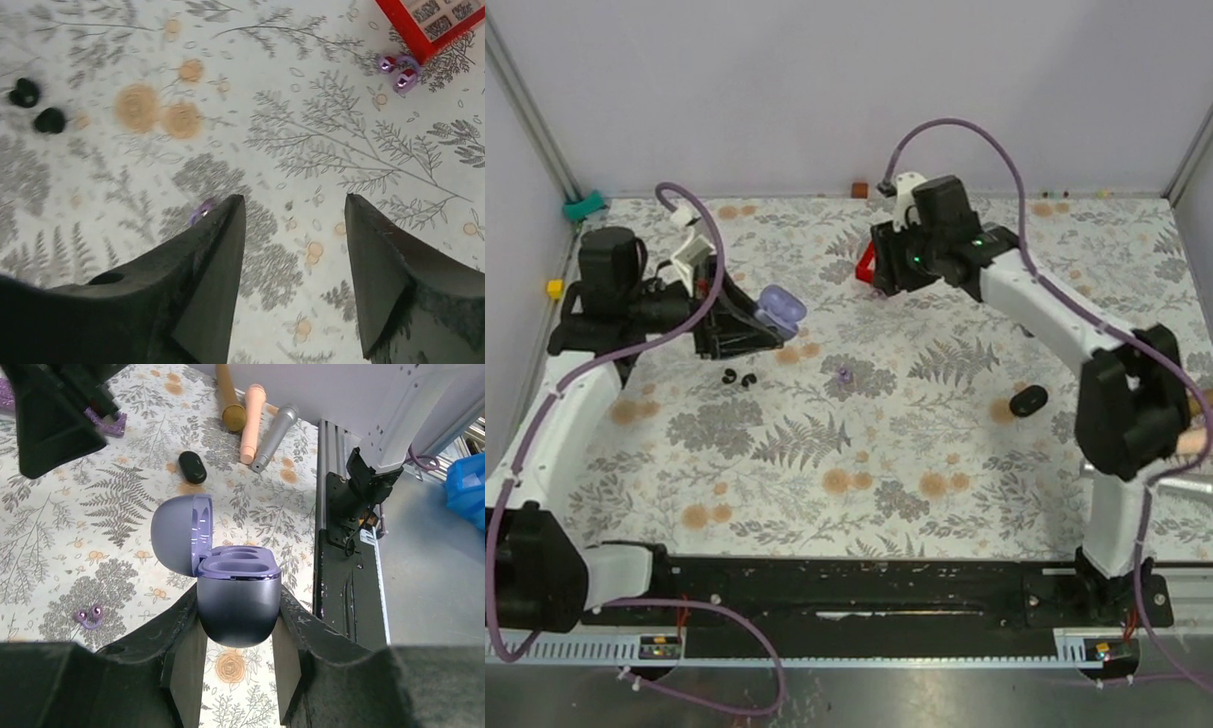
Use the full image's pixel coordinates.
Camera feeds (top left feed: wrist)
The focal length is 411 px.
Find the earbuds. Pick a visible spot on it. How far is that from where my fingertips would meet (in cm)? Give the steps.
Where the fingertips would meet: at (294, 204), depth ≈ 14.9 cm
Earbuds: at (49, 121), depth ≈ 33.3 cm
Forward = object depth - fingertip depth = 33.3 - 14.9 = 18.4 cm
Right of the fingertips ≈ -20.2 cm
Down from the fingertips ≈ -4.5 cm
Straight-line distance = sqrt(forward^2 + right^2 + down^2) = sqrt(18.4^2 + (-20.2)^2 + (-4.5)^2) = 27.7 cm
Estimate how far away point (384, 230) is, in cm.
10.4
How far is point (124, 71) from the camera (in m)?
0.327
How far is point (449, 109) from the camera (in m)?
0.279
